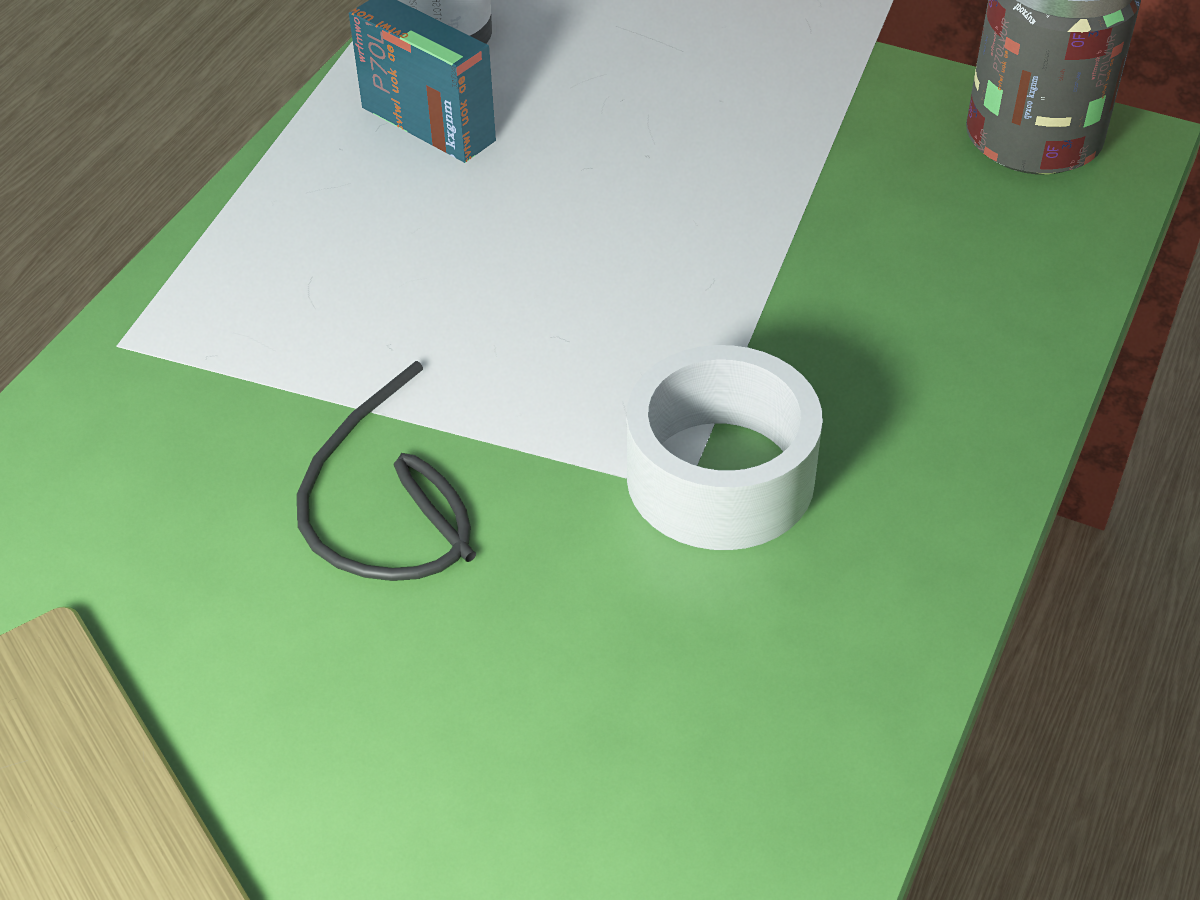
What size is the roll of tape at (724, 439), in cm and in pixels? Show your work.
Actual span ≈ 10.8 cm
Endpoints: (724, 345), (724, 549)
Span in the image = 549 - 345 = 204 px
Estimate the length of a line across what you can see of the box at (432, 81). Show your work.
Actual span ≈ 9.9 cm
Endpoints: (353, 42), (493, 112)
Span in the image = √((493 - 353)² + (112 - 42)²) = 157 px
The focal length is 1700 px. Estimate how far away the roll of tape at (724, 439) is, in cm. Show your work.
Distance = focal length · actual span / span in the image = 1700 · 10.8 / 204 = 90.0 cm
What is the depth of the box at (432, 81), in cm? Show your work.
Distance = focal length · actual span / span in the image = 1700 · 9.9 / 157 = 107.2 cm
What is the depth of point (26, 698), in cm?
78.1
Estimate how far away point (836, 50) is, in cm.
113.2
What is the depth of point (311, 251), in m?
1.00
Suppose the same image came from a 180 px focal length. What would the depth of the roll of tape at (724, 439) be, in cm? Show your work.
Distance = focal length · actual span / span in the image = 180 · 10.8 / 204 = 9.5 cm
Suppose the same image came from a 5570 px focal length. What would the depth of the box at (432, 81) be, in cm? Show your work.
Distance = focal length · actual span / span in the image = 5570 · 9.9 / 157 = 351.2 cm
